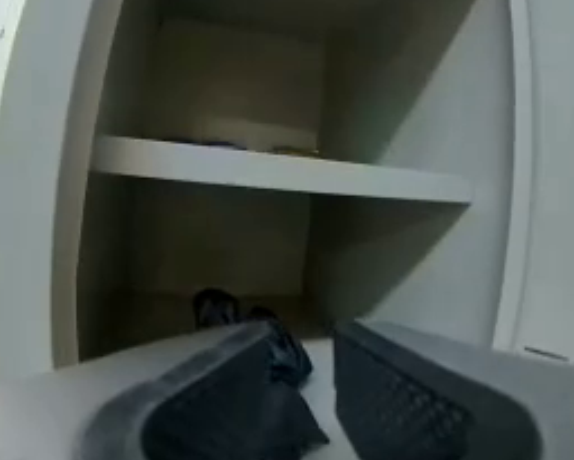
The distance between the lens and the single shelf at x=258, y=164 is one hundred ninety-eight millimetres.
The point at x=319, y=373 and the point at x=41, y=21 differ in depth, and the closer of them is the point at x=41, y=21.
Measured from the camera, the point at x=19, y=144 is one hundred seven millimetres away.
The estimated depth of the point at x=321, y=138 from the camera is five hundred thirty-four millimetres.
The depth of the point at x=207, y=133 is four hundred ninety-nine millimetres.
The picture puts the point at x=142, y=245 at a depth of five hundred ten millimetres.
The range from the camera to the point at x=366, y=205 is three hundred ninety-eight millimetres.
